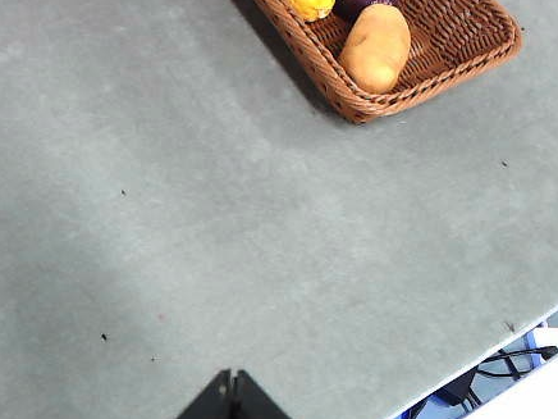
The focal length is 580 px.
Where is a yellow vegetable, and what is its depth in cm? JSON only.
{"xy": [378, 46], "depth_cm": 50.4}
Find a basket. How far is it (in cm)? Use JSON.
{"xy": [462, 33], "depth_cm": 54.6}
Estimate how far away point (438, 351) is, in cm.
44.8
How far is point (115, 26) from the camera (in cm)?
52.9
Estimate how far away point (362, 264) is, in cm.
46.9
